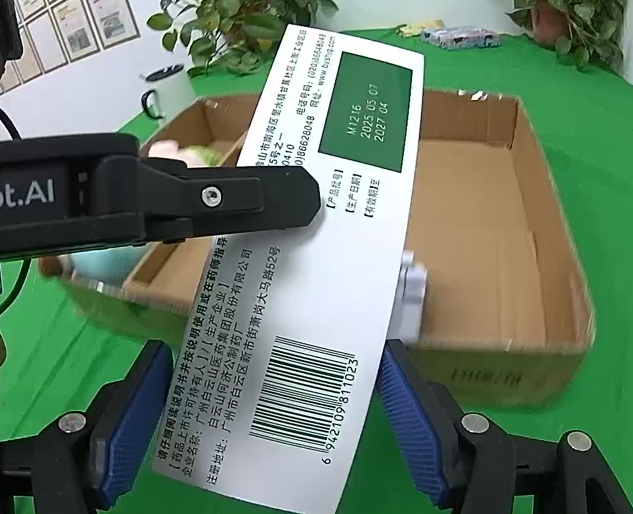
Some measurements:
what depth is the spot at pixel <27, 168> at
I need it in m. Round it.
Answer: Somewhere near 0.05 metres.
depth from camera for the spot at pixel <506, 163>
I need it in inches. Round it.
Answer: Estimated at 16 inches.
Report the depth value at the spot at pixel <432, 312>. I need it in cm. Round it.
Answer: Looks like 29 centimetres.
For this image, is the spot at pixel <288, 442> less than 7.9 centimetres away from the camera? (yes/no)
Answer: No.
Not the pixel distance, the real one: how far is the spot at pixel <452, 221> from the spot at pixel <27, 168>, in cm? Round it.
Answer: They're about 36 centimetres apart.
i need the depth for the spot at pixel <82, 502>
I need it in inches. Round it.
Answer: 2 inches.
